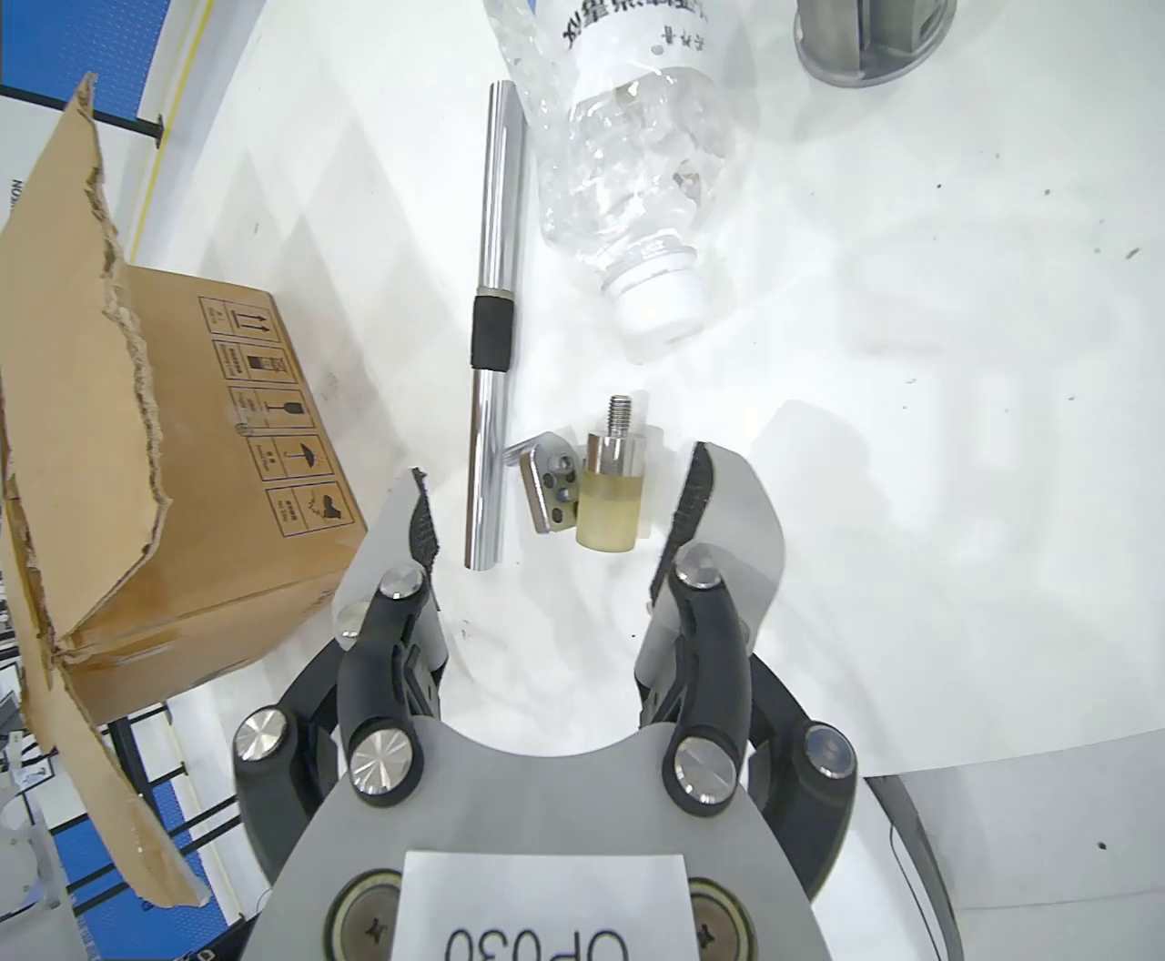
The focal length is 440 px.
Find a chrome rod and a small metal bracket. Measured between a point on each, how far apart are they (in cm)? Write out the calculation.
Chrome rod: at (493, 319), depth ≈ 19.8 cm
Small metal bracket: at (546, 487), depth ≈ 18.7 cm
Difference across the image ≈ 7.9 cm
Depth difference = 19.8 − 18.7 = 1.1 cm
Straight-line distance = √(difference across the image² + depth difference²) = √(7.9² + 1.1²) = 8.0 cm
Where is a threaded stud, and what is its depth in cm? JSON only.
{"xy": [613, 482], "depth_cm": 16.8}
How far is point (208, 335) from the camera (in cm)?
28.2
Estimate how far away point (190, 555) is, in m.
0.216
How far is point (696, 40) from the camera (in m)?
0.111
